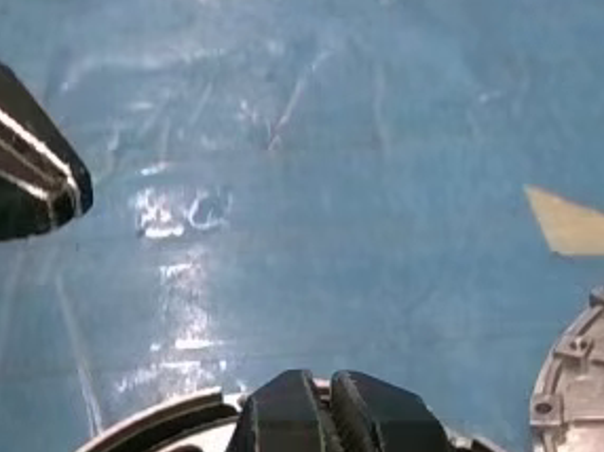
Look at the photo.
depth of the point at (170, 246)
(in centimeters) Roughly is fine.
Answer: 22 centimeters
depth of the point at (108, 220)
(in centimeters) Roughly is fine.
Answer: 23 centimeters
depth of the point at (569, 448)
(in centimeters) Roughly is fine.
Answer: 14 centimeters
